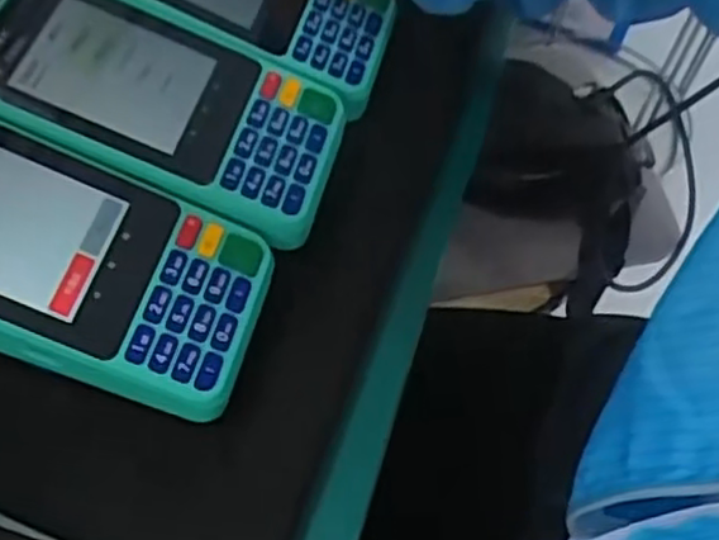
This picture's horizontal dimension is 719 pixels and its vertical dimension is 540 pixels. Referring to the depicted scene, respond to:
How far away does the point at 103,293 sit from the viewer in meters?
0.282

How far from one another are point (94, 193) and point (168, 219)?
0.029 m

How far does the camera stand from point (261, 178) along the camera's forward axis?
31.8cm

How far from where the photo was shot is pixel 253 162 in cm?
32.0

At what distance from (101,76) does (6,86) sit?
0.036 metres

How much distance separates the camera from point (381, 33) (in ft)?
1.251

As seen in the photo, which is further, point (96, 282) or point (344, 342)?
point (344, 342)

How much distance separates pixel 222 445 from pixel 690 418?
0.520 feet

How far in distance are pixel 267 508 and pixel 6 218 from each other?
13.6cm

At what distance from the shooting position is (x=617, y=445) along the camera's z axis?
0.856 ft

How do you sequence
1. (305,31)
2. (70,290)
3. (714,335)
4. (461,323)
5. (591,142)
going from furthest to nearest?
(591,142), (461,323), (305,31), (70,290), (714,335)

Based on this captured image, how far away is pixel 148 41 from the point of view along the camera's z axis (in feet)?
1.092

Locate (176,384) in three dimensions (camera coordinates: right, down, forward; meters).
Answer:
(-0.062, 0.038, 0.277)

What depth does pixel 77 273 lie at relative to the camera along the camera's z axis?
28.1 centimetres

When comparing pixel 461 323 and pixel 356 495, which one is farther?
pixel 461 323

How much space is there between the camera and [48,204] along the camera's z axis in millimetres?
289

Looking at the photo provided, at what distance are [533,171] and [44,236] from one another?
0.472 metres

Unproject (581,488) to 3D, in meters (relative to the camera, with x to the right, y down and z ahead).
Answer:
(0.070, 0.070, 0.274)

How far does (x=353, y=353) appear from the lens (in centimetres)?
32.7

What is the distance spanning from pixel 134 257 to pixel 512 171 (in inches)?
17.40

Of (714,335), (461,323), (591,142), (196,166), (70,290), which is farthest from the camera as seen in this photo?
(591,142)

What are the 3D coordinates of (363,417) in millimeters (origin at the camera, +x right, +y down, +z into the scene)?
(1, 55, 314)

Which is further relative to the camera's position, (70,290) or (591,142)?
(591,142)
